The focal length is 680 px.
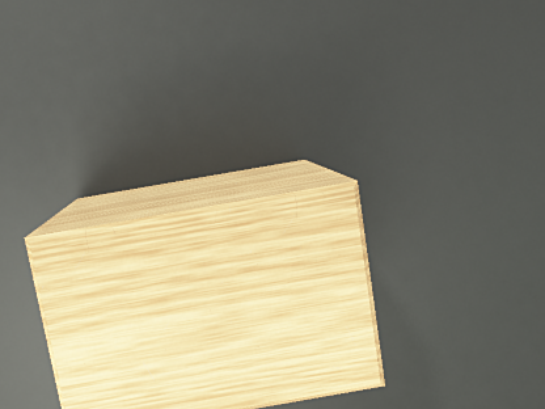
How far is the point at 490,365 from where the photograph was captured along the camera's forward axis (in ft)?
0.88

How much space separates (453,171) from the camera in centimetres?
25.7

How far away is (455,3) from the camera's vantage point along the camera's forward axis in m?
0.25

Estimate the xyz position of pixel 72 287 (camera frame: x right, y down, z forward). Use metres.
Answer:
(-0.049, 0.021, 0.165)

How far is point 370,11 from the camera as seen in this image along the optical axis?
0.807ft

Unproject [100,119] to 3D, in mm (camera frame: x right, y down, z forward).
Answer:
(-62, -30, 239)

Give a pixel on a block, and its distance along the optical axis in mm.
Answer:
[206, 298], 169 mm

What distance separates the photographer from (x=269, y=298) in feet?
0.56

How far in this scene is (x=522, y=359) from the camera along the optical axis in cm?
27.1

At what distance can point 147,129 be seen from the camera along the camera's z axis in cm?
24.2

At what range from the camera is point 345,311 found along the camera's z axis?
0.17 m
